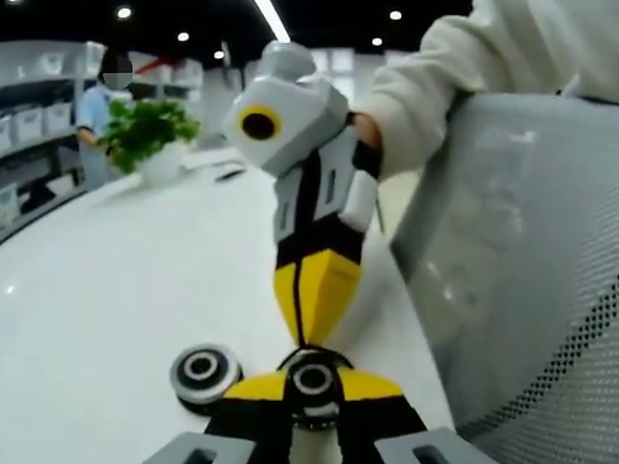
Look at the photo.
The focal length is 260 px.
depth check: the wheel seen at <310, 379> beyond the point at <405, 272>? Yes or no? No.
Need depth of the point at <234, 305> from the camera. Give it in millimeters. 202 mm.
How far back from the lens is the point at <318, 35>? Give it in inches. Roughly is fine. 155 in.
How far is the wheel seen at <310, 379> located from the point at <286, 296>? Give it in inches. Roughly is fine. 2 in.
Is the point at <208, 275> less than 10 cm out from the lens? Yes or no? No.
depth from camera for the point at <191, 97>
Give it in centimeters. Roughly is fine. 373 cm.
